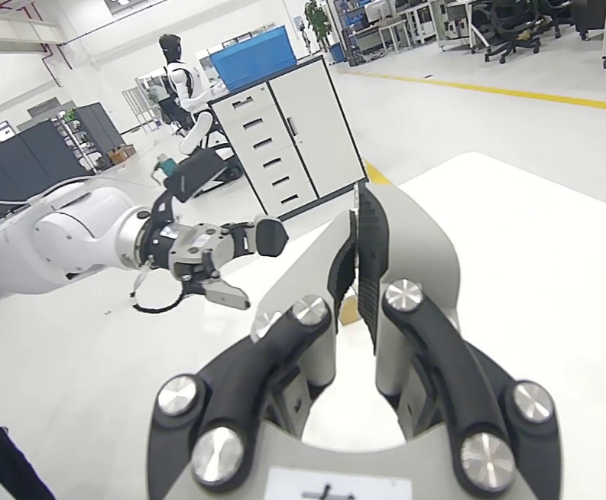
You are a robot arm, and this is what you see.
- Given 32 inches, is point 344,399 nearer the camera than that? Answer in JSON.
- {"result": true}
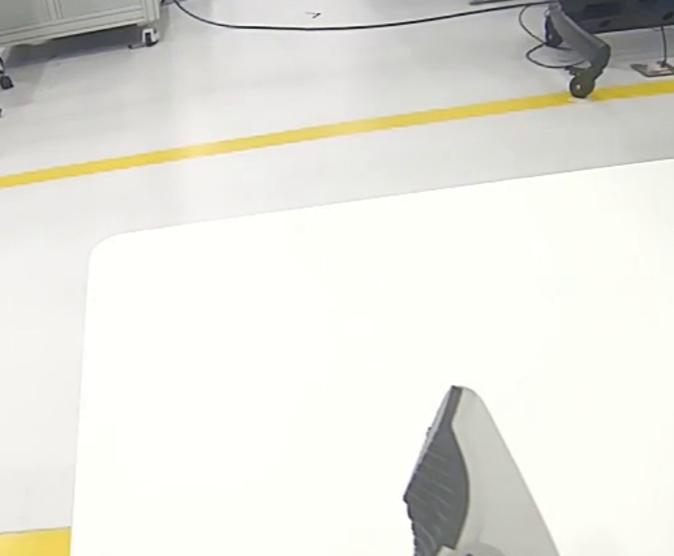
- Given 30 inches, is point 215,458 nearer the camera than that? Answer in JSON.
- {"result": true}
